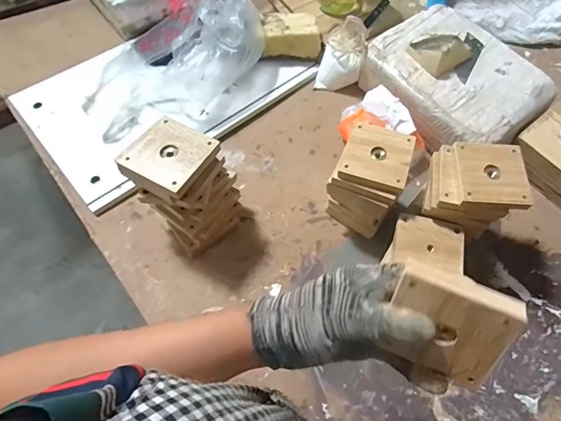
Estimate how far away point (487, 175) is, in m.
0.48
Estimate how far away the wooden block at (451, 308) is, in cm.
29.3
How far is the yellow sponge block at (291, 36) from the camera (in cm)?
75.0
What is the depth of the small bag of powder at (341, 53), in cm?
72.8
